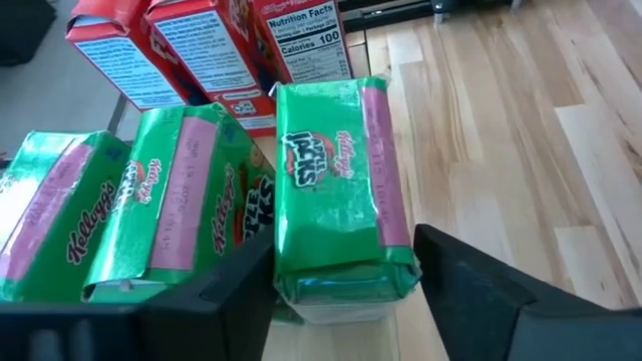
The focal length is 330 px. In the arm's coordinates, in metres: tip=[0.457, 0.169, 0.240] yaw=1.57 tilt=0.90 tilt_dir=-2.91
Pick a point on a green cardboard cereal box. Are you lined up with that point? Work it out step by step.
Green cardboard cereal box: at (346, 271)
Where the gripper would land if lowered straight down: (353, 239)
Gap right in the picture ≈ 0.002 m
Gap up in the picture ≈ -0.016 m
Picture right, in the arm's axes = (cos(yaw), sin(yaw)) = (cos(1.57), sin(1.57)) = (0.001, 1.000)
Picture up, in the arm's axes = (-sin(yaw), cos(yaw)) = (-1.000, 0.001)
Move = gap right · picture right + gap up · picture up = 0.002 · (0.001, 1.000) + (-0.016) · (-1.000, 0.001) = (0.016, 0.002) m
Goal = tip + move = (0.457, 0.169) + (0.016, 0.002) = (0.473, 0.171) m
Length of the move = √(0.016² + 0.002²) = 0.016 m
Lined up (within 0.02 m)? 0.016 < 0.02, so yes
